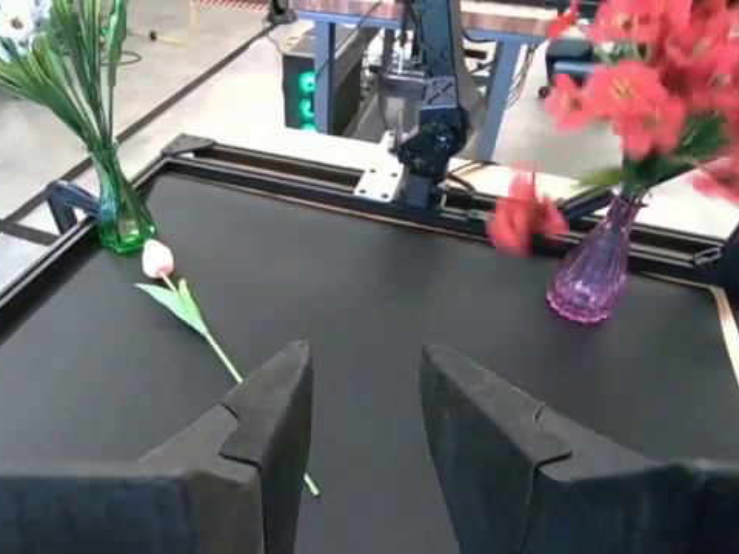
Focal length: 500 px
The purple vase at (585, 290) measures 4.9 cm across.
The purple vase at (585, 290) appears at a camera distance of 48.9 cm.
